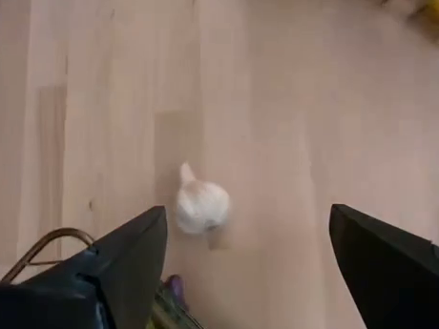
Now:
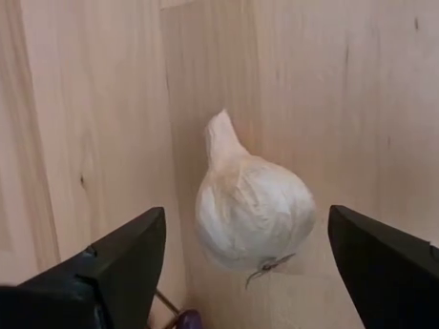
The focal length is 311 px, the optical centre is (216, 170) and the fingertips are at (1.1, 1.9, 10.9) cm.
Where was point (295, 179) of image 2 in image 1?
[223, 188]
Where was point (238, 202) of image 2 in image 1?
[199, 193]
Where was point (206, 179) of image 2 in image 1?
[181, 188]
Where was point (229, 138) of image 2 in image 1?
[190, 174]
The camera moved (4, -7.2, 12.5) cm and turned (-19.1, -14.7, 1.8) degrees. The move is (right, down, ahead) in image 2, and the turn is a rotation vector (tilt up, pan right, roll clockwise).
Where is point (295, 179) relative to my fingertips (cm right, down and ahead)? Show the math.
Match in image 1: (223, 188)
Lens distortion: small
With the camera's turn undone = (223, 188) rotated by (19.1, 14.7, -1.8) degrees = (307, 78)
Disparity in y = 78 - 179 = -101 px
Pixels from centre = 78 - 170 = -92 px
Depth = (focal length * move down - pixels from centre * move ahead) / disparity = (311 * (-7.2) - (-92) * 12.5) / (-101) = (-2239.2 - (-1150)) / (-101) = -1089.2 / (-101) = 10.8 cm
Right of the camera = (x - centre x) * depth / focal length = (295 - 216) * 10.8 / 311 = 2.7 cm
Down from the camera = (y - centre y) * depth / focal length = (179 - 170) * 10.8 / 311 = 0.3 cm
From the fingertips = (right, down, depth) - fingertips = (2.7, 0.3, 10.8) - (1.1, 1.9, 10.9) = (1.6, -1.6, -0.1) cm
Between the fingers? maybe
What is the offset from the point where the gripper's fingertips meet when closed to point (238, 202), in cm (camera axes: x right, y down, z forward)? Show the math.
Match in image 1: (199, 193)
Lens distortion: small
With the camera's turn undone = (199, 193) rotated by (19.1, 14.7, -1.8) degrees = (280, 85)
Disparity in y = 85 - 202 = -117 px
Pixels from centre = 85 - 170 = -85 px
Depth = (focal length * move down - pixels from centre * move ahead) / disparity = (311 * (-7.2) - (-85) * 12.5) / (-117) = (-2239.2 - (-1062.5)) / (-117) = -1176.7 / (-117) = 10.1 cm
Right of the camera = (x - centre x) * depth / focal length = (238 - 216) * 10.1 / 311 = 0.7 cm
Down from the camera = (y - centre y) * depth / focal length = (202 - 170) * 10.1 / 311 = 1.0 cm
From the fingertips = (right, down, depth) - fingertips = (0.7, 1.0, 10.1) - (1.1, 1.9, 10.9) = (-0.4, -0.9, -0.8) cm
Between the fingers? maybe
